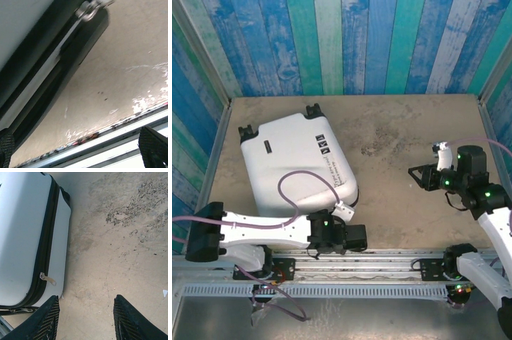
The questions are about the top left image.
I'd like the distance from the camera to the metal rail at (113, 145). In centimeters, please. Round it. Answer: It's 19 cm away.
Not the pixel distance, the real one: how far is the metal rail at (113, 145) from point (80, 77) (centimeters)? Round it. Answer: Close to 9 cm.
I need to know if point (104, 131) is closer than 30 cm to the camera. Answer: Yes.
